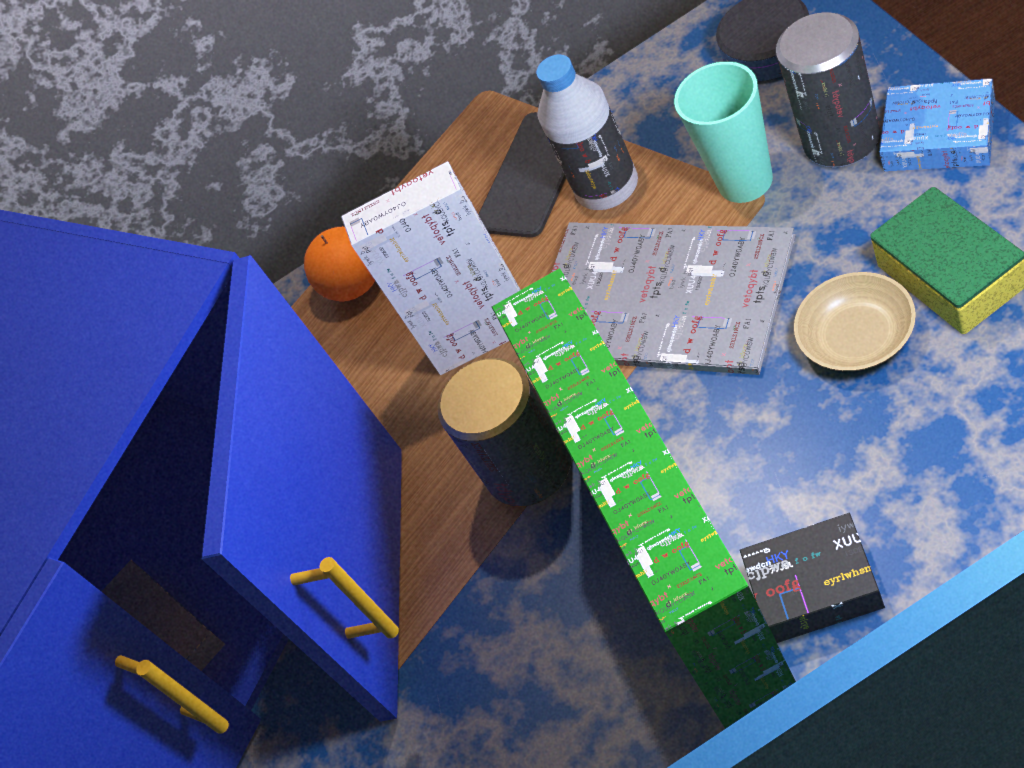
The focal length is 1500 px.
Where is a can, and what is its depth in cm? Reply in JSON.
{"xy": [829, 89], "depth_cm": 119.6}
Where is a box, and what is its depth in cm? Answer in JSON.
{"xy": [938, 125], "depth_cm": 122.9}
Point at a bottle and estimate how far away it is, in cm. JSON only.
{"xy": [584, 136], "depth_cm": 126.7}
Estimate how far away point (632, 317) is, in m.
1.249
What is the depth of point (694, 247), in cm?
126.8
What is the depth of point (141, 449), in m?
1.360
